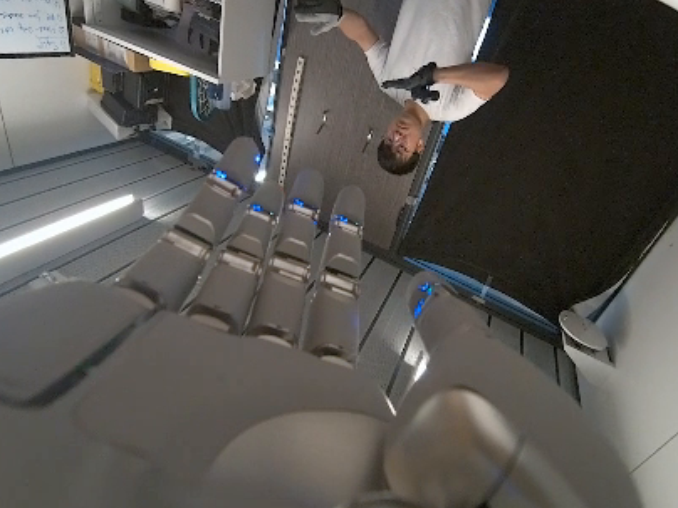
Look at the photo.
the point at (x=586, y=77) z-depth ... 156 centimeters
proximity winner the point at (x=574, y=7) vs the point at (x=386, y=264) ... the point at (x=574, y=7)
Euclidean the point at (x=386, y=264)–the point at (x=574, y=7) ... 143 centimeters
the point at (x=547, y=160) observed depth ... 173 centimeters
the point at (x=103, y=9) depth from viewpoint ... 201 centimeters
